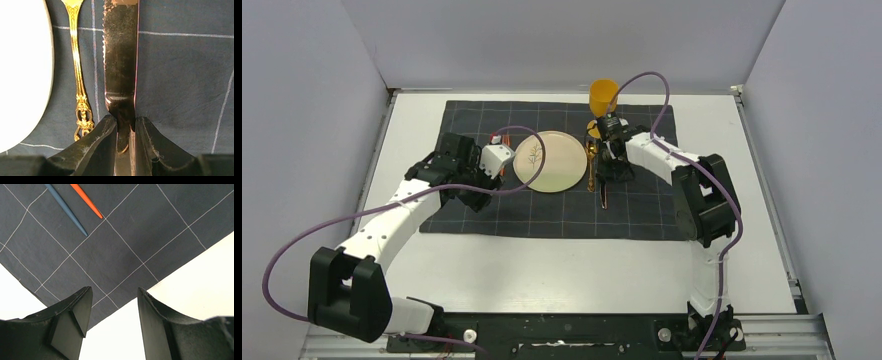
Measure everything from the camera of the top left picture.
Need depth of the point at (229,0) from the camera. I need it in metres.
The depth is 0.114 m.
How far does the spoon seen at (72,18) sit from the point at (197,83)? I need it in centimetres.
Straight line: 8.8 cm.
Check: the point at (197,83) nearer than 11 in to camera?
yes
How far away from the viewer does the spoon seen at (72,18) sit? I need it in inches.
Roughly 5.2 in.
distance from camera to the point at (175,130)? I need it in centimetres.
Depth: 15.4 cm.
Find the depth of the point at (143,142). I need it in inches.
The camera is 3.6 in from the point at (143,142).
